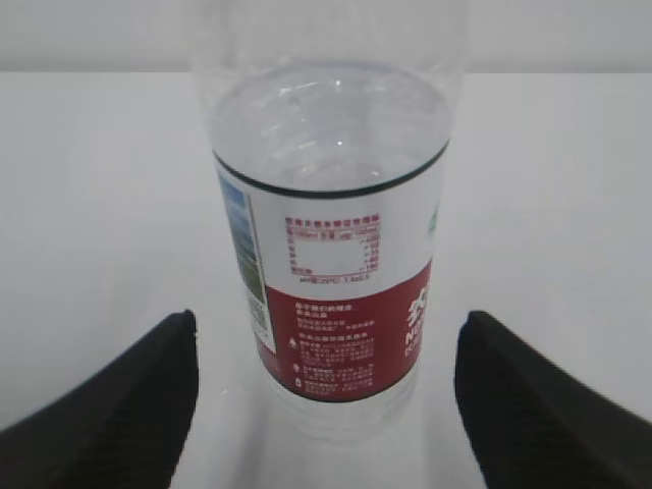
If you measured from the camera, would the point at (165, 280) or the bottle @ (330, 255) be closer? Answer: That's the bottle @ (330, 255).
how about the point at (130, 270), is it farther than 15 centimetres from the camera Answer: Yes.
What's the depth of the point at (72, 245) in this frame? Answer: I'd estimate 28.0 centimetres.
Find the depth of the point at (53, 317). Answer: It's roughly 24.3 centimetres from the lens.
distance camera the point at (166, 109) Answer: It's about 38.3 centimetres away.
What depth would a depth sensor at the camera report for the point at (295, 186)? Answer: 11.4 centimetres or so.
